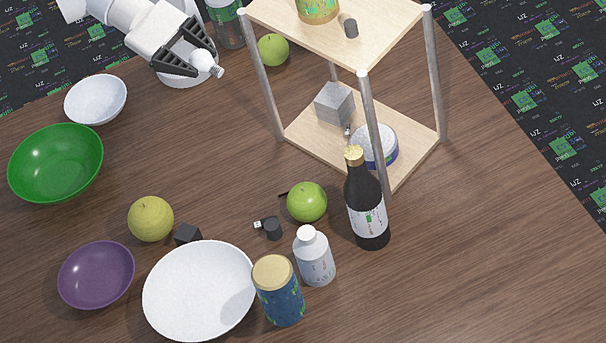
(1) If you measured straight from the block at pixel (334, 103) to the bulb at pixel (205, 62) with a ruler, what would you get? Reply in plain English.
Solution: About 0.38 m.
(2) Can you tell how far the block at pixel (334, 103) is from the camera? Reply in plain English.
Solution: Roughly 1.96 m from the viewpoint.
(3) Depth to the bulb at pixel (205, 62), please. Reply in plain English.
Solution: 1.64 m or so.
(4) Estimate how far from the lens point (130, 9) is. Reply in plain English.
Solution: Around 1.66 m.
